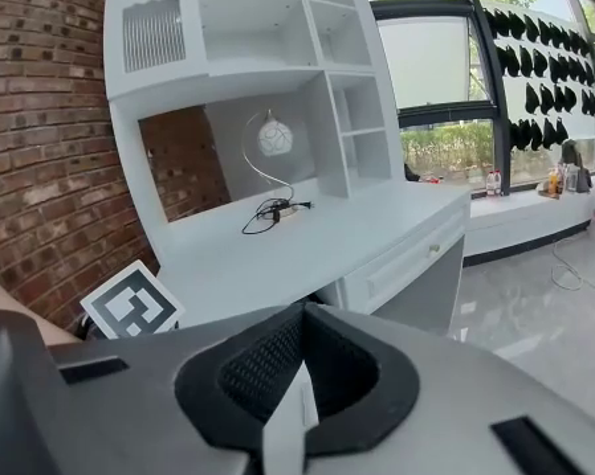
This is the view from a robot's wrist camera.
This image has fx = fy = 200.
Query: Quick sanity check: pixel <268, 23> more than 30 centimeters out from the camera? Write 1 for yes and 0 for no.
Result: 1
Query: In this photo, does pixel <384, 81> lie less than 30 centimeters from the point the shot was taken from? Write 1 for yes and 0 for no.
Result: 0
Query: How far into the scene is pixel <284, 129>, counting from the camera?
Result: 65.5 centimeters from the camera.
